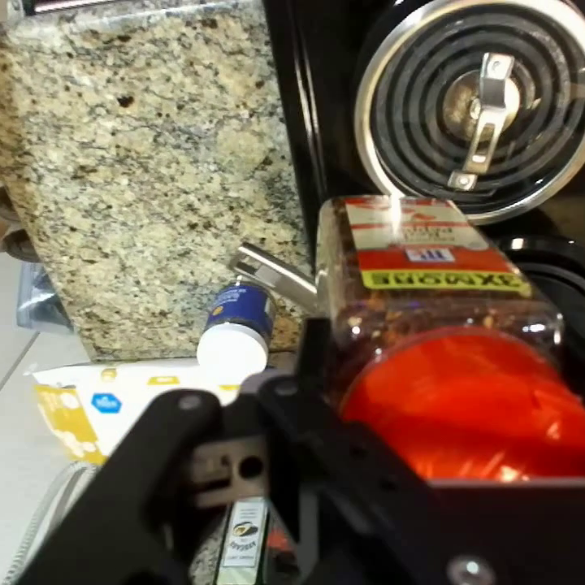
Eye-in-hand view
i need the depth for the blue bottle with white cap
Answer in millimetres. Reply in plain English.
The camera sees the blue bottle with white cap at a depth of 545 millimeters.
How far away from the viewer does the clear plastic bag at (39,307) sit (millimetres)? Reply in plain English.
The distance from the camera to the clear plastic bag at (39,307) comes out to 969 millimeters.
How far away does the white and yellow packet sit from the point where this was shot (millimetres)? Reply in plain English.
Looking through the camera, the white and yellow packet is about 657 millimeters away.
